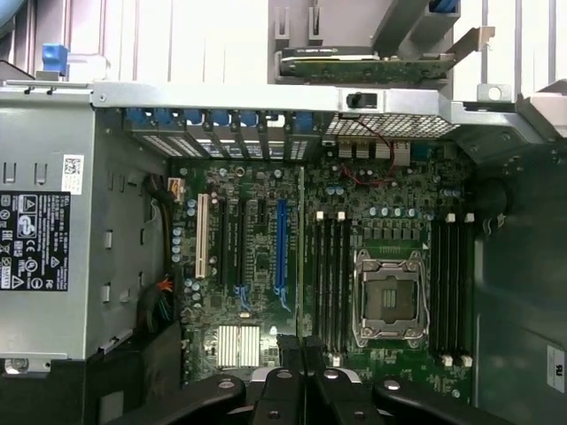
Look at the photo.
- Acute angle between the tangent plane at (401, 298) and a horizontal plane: 5°
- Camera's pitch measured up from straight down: 6°
